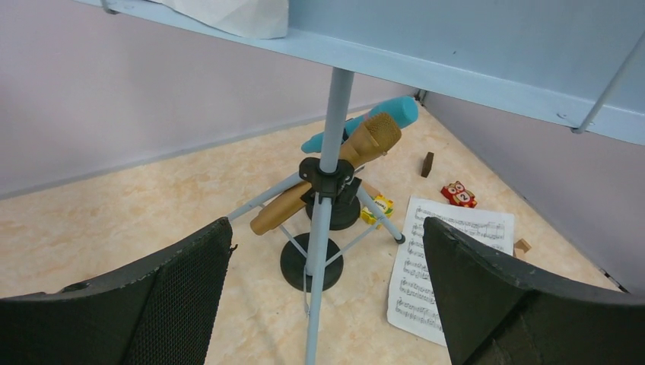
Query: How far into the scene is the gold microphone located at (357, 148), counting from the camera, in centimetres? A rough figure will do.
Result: About 39 centimetres
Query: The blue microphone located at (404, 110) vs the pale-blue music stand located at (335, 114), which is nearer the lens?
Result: The pale-blue music stand
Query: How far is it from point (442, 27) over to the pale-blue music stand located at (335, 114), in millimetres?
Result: About 133 millimetres
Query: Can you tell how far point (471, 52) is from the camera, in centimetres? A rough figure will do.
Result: About 19 centimetres
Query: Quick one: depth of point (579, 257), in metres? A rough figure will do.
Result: About 0.67 metres
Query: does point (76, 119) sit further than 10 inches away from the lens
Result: Yes
